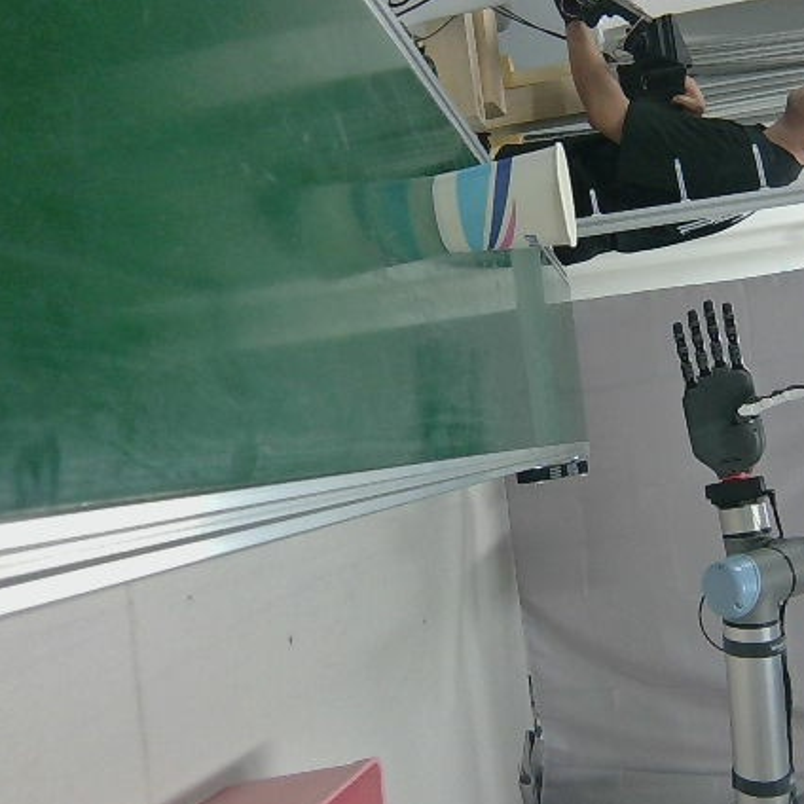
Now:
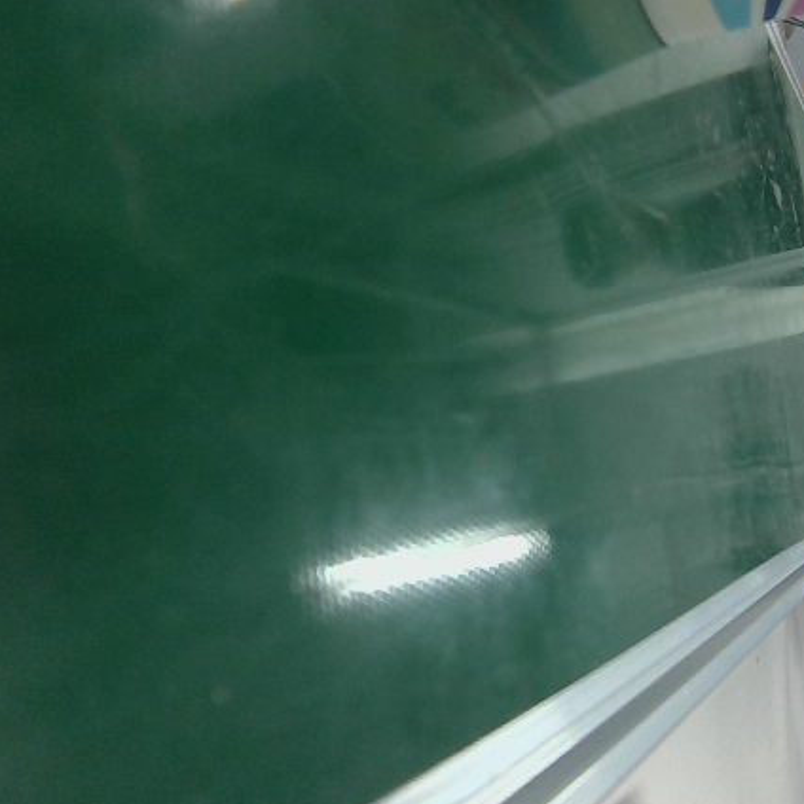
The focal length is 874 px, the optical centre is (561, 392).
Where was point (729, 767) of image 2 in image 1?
[385, 720]
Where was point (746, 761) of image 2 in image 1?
[406, 715]
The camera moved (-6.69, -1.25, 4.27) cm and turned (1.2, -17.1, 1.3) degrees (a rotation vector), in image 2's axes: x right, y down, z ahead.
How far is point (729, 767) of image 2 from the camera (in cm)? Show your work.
Match in image 1: (385, 720)
Lens distortion: small
Without the rotation = (385, 720) rotated by (-1.2, 17.1, -1.3) degrees = (656, 737)
Disparity in x = 656 - 729 = -73 px
Pixels from centre = 656 - 561 = 95 px
Depth = (focal length * move right - pixels from centre * move ahead) / disparity = (874 * (-6.69) - 95 * 4.27) / (-73) = (-5847.06 - 405.65) / (-73) = -6252.71 / (-73) = 85.7 cm
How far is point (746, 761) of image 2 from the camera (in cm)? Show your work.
Match in image 1: (406, 715)
Lens distortion: small
Without the rotation = (406, 715) rotated by (-1.2, 17.1, -1.3) degrees = (676, 734)
Disparity in x = 676 - 746 = -70 px
Pixels from centre = 676 - 561 = 115 px
Depth = (focal length * move right - pixels from centre * move ahead) / disparity = (874 * (-6.69) - 115 * 4.27) / (-70) = (-5847.06 - 491.05) / (-70) = -6338.11 / (-70) = 90.5 cm
